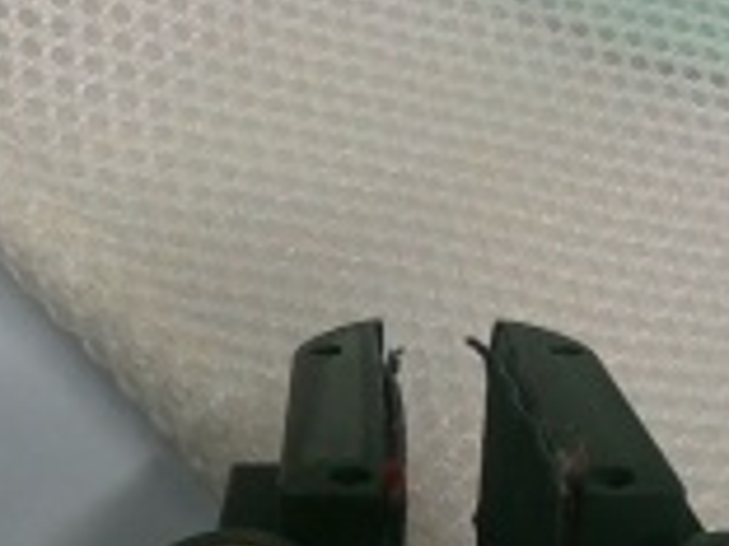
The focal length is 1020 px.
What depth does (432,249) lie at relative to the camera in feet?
0.473

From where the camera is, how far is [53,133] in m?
0.142

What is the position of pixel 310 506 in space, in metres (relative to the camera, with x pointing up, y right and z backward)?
(-0.017, -0.004, -0.073)

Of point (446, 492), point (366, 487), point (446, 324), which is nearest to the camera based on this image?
point (366, 487)

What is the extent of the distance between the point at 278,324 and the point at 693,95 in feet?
0.259

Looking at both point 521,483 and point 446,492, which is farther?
point 446,492

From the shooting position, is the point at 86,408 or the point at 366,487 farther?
the point at 86,408

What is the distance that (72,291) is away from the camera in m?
0.130

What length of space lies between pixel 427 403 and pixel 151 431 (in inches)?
1.42

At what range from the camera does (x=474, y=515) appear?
98 mm

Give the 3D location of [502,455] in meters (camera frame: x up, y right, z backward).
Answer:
(-0.016, 0.012, -0.090)

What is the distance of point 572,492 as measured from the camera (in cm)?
7.4

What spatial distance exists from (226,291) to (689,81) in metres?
0.083

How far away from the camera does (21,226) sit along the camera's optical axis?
0.438ft

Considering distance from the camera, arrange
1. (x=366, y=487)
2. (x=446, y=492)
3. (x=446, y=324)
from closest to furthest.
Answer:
(x=366, y=487), (x=446, y=492), (x=446, y=324)

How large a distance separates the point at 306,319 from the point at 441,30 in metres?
0.056

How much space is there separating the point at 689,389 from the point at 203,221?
0.230ft

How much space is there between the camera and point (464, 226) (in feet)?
0.482

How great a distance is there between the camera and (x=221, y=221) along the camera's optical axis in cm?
14.1

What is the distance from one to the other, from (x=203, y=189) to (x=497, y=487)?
0.070m

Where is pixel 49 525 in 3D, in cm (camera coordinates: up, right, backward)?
(-3.0, -3.8, -11.9)

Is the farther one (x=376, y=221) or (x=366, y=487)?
(x=376, y=221)

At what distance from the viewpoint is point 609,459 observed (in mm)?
78
